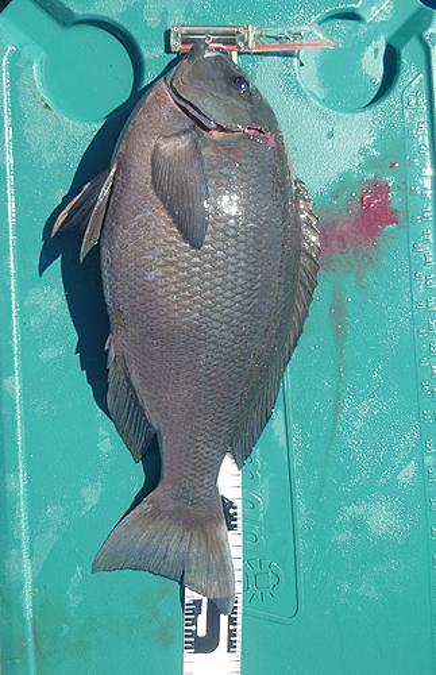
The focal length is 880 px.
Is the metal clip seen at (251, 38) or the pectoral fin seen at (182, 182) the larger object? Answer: The metal clip
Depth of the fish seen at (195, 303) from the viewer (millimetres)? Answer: About 706 millimetres
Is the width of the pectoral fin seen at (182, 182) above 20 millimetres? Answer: Yes
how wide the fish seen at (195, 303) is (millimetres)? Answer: About 167 millimetres
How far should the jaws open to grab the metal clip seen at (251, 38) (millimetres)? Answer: About 27 millimetres
